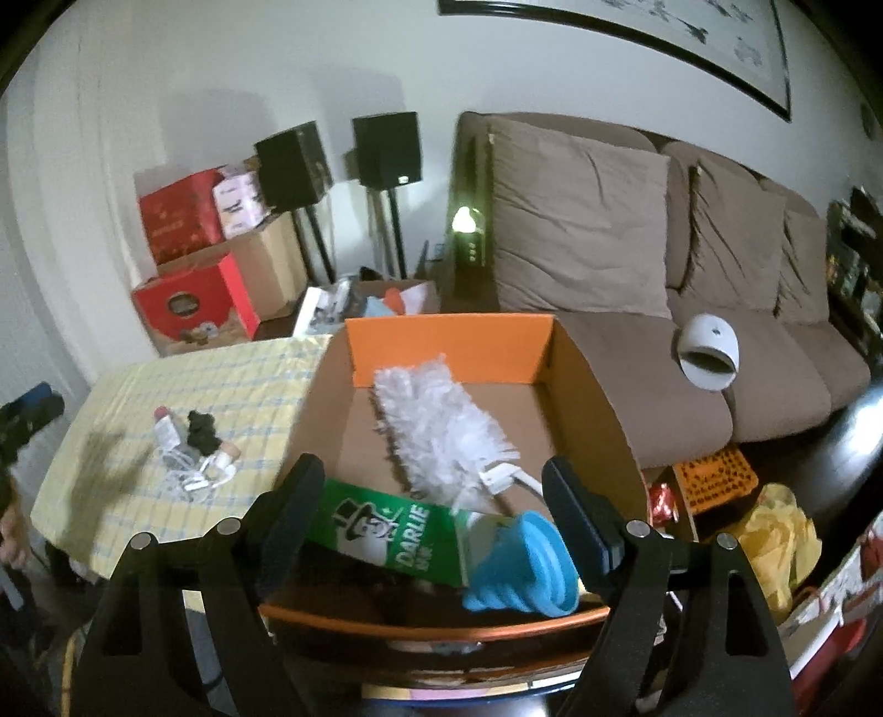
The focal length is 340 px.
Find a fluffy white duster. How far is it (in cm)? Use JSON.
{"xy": [442, 437], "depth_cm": 25.6}
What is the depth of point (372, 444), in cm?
33.9
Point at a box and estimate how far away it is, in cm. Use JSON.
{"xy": [179, 215], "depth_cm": 62.9}
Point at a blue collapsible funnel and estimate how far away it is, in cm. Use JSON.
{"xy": [528, 573], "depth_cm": 13.5}
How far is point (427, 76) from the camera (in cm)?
77.4
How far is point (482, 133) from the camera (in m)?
0.780
